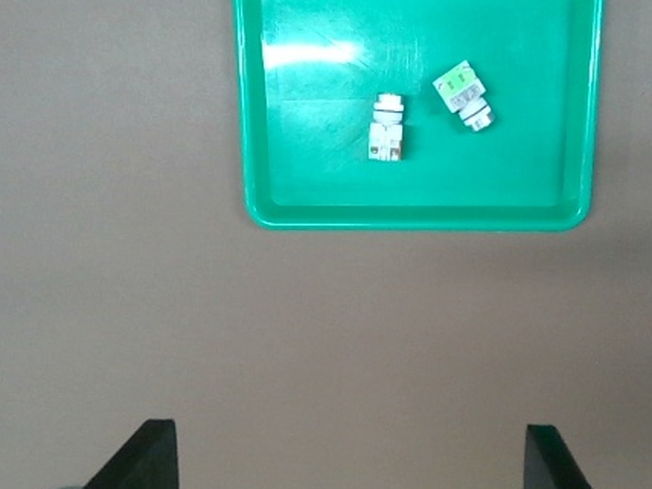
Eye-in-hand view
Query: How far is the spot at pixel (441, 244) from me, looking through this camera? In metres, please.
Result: About 0.603 m.
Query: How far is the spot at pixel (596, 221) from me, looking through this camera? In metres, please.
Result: About 0.574 m.
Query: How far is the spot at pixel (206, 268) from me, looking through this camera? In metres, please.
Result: About 0.646 m.
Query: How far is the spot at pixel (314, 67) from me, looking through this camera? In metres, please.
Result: About 0.578 m.
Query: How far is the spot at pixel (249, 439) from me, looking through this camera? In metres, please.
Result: About 0.690 m.
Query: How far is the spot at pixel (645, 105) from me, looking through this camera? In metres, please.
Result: About 0.540 m.
